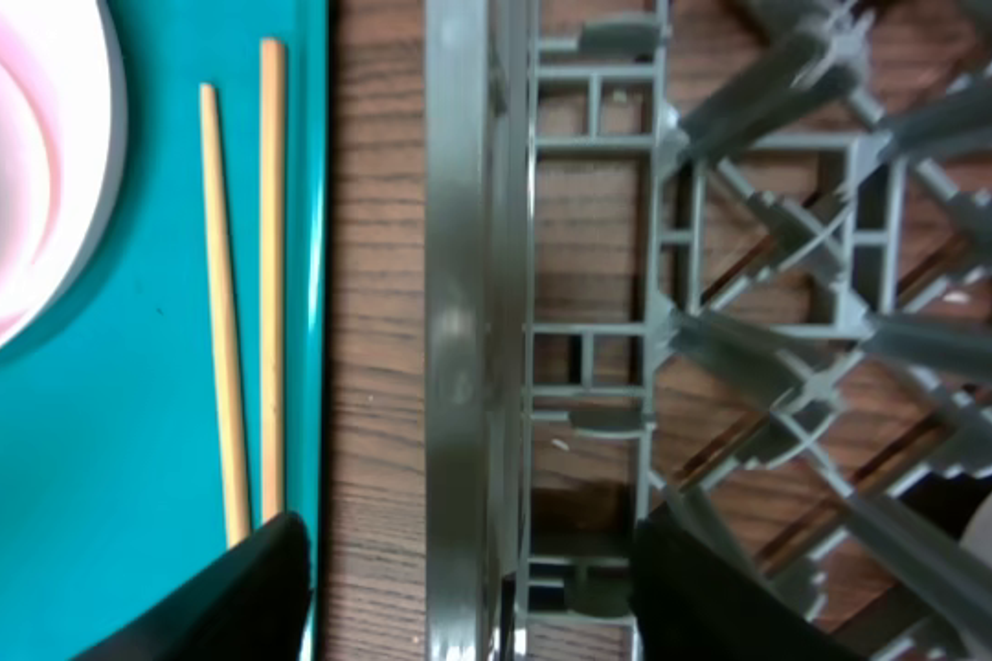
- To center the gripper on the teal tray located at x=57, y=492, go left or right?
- Left
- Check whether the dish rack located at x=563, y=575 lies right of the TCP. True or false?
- True
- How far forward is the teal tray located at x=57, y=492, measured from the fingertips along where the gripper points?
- ~95 mm
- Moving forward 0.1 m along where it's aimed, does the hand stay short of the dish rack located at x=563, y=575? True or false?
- False
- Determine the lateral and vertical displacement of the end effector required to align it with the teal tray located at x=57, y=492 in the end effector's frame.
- 148 mm left / 70 mm down
